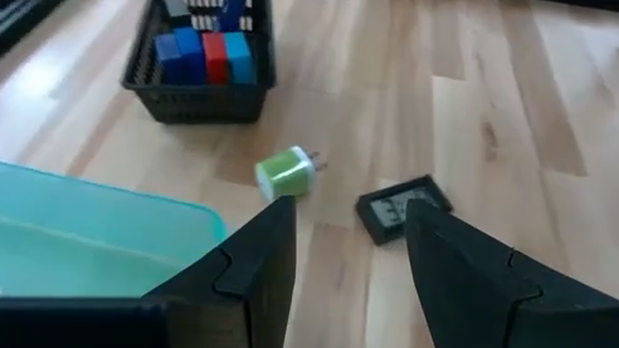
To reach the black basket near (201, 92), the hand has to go left.
